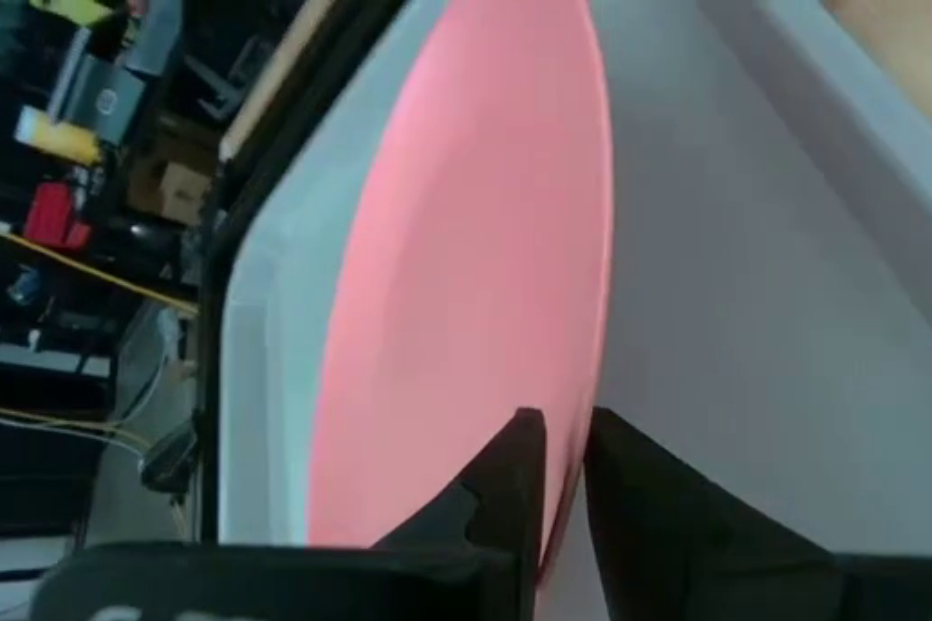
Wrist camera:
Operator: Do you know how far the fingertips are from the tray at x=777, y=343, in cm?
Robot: 7.0 centimetres
